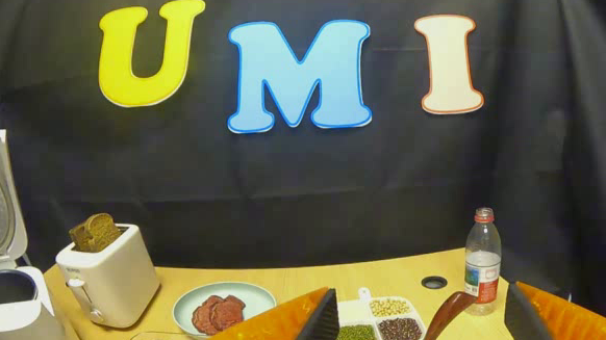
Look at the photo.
the surface at (545, 186)–the surface at (136, 213) distance: 1.113 m
measured depth of the surface at (223, 83): 0.800 m
the surface at (274, 239) distance from the surface at (223, 83): 0.453 m
estimated 3D distance, the surface at (397, 270) to the surface at (259, 27): 0.747 m
estimated depth of the surface at (274, 239): 0.841 m
depth diff the surface at (136, 213) - the surface at (397, 270): 0.130 m
nearest pick (the surface at (545, 186), the surface at (359, 327)): the surface at (359, 327)
the surface at (259, 27) observed depth: 0.786 m
